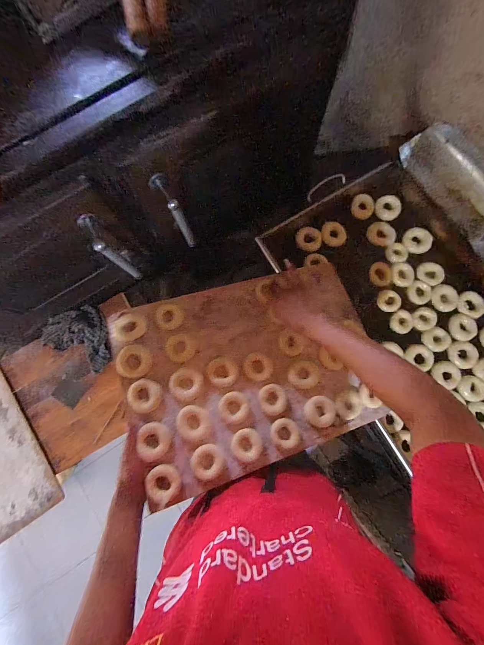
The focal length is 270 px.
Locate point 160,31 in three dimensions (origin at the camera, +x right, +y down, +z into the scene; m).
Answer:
(-0.146, -0.519, 0.477)

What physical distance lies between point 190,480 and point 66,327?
2.289ft

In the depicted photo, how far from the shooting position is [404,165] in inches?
30.35

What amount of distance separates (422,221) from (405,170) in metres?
0.153

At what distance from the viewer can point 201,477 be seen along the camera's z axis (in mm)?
546

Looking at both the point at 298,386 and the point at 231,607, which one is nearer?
the point at 231,607

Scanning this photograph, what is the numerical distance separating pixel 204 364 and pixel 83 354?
589mm

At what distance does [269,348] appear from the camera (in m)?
0.641

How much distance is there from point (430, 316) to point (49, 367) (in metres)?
1.250

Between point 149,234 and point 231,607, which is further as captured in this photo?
point 149,234

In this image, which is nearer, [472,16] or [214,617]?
[214,617]

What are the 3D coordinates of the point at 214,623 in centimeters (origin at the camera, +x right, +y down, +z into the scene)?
(-2.6, 28.3, 25.2)

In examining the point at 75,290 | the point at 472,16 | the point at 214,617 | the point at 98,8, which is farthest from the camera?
the point at 75,290

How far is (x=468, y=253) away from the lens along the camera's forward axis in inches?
29.41

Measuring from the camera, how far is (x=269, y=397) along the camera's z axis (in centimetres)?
61.6

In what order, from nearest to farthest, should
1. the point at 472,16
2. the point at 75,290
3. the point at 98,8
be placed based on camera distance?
the point at 98,8
the point at 472,16
the point at 75,290

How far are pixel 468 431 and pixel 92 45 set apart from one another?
0.865 meters

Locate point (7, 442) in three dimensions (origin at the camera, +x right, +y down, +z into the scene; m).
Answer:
(-0.797, 0.408, 0.911)

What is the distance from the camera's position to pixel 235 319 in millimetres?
651

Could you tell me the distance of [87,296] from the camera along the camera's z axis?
921mm

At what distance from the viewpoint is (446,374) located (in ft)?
2.407

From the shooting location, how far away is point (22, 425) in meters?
0.904

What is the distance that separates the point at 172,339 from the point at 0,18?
2.415 feet
